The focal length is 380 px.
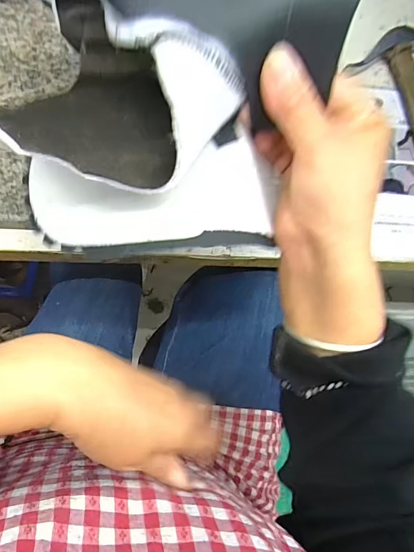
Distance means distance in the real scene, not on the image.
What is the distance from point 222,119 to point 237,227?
0.212 feet

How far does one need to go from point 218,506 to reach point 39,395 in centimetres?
13.9

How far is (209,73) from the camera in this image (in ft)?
0.80

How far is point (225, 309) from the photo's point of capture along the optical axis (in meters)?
0.50

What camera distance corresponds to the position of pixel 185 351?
0.51 meters

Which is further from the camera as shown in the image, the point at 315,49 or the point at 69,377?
the point at 315,49

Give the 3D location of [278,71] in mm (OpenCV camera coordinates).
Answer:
(35, -111, 262)

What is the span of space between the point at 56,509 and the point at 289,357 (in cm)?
19.3

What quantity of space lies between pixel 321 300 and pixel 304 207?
0.209 feet

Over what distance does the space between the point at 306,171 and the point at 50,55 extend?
328mm

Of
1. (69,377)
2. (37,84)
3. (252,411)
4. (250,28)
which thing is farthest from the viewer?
(252,411)

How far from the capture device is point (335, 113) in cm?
27.6

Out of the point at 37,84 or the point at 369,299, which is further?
the point at 37,84

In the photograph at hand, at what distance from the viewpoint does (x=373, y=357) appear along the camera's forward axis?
0.28 meters

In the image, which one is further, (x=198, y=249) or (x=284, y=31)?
(x=198, y=249)

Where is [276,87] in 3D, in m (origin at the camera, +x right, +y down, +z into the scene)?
(0.035, -0.103, 0.264)

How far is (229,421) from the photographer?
459 mm

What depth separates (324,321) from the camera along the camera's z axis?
0.28 metres

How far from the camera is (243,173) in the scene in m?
0.29

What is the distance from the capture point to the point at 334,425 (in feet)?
0.91

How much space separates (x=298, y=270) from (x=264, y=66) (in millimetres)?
126

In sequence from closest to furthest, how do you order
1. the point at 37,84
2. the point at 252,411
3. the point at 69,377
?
the point at 69,377, the point at 37,84, the point at 252,411

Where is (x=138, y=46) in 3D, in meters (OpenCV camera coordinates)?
(-0.042, -0.119, 0.234)
